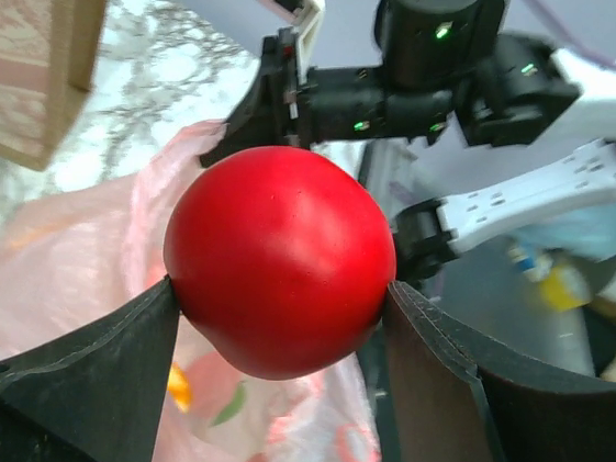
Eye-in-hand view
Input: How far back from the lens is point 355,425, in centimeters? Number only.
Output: 33.7
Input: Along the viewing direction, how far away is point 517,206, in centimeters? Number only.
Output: 49.3
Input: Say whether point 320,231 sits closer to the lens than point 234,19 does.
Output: Yes
